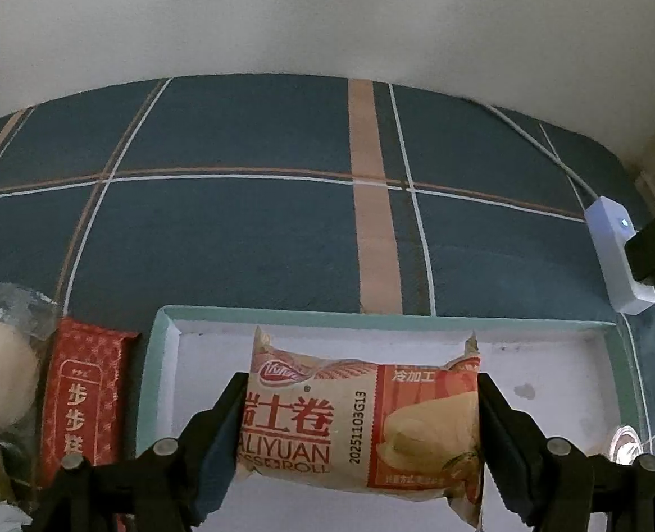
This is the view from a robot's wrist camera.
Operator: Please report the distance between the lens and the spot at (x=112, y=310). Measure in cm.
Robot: around 20.1 centimetres
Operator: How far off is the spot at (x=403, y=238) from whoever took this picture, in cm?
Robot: around 25.7 centimetres
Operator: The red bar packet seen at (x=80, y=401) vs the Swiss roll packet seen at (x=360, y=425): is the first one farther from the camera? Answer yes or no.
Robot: yes
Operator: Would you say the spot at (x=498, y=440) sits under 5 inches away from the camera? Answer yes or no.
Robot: yes
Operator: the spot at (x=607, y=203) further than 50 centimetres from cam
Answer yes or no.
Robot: no
